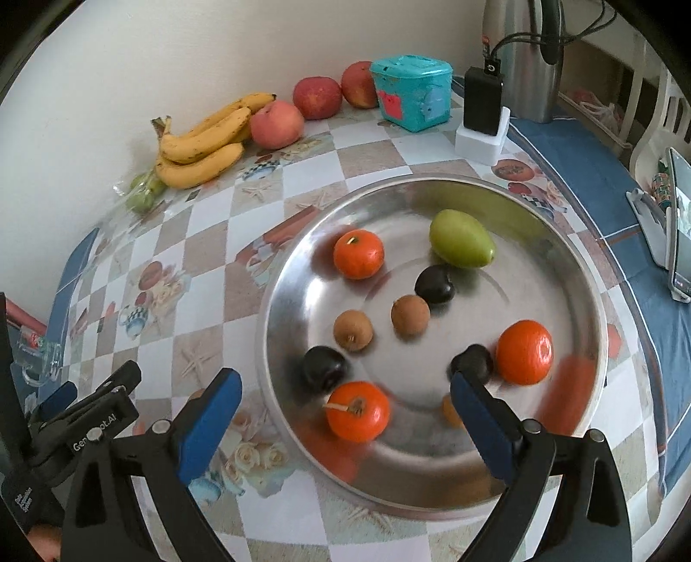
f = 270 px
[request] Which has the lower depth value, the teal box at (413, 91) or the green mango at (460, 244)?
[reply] The green mango.
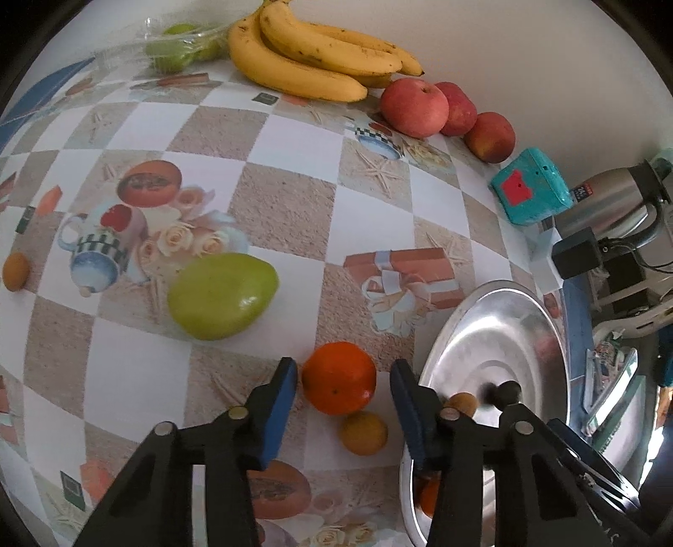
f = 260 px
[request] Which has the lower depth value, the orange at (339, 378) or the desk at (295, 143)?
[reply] The orange.
